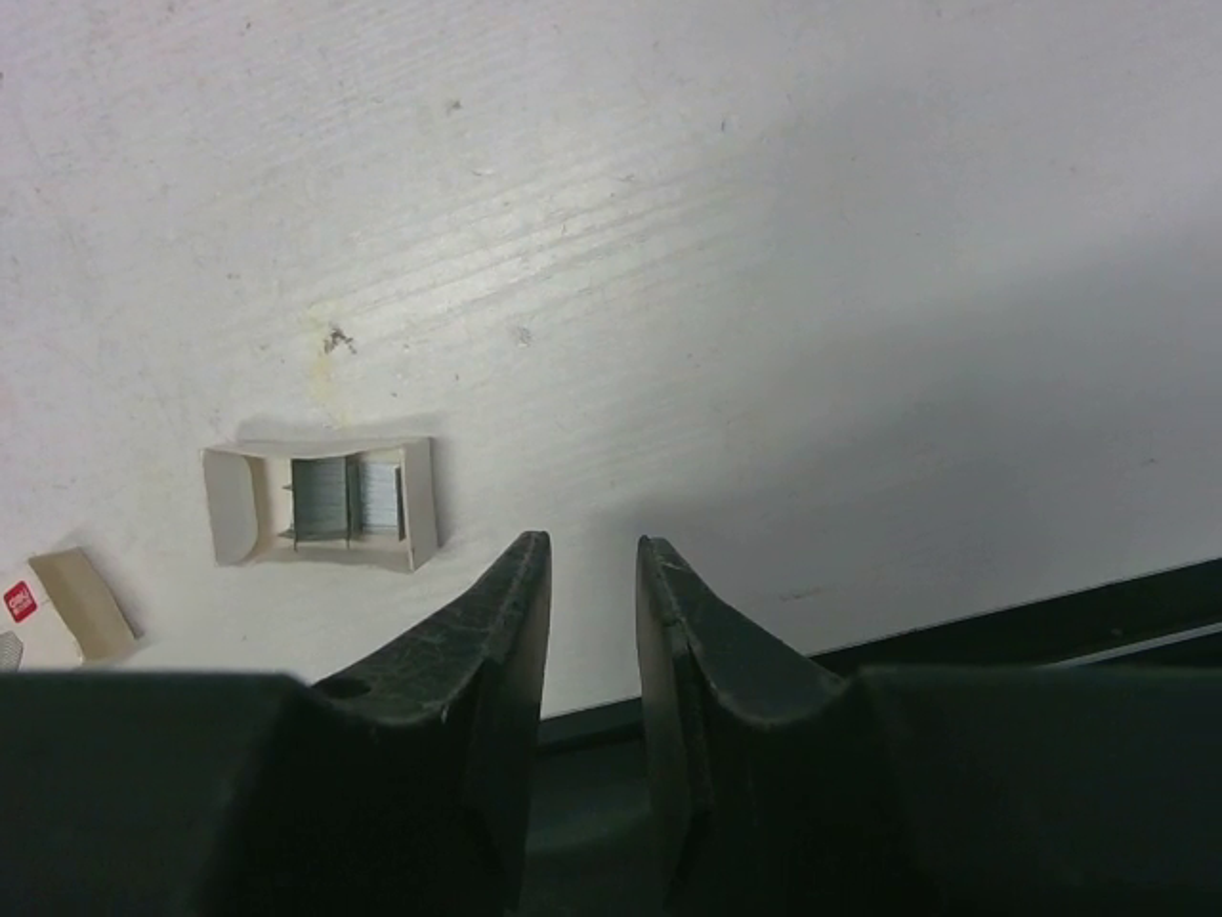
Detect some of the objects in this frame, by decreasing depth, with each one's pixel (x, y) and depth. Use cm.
1. small white open box: [60, 612], 18.6 cm
2. small white open box: [352, 501], 18.6 cm

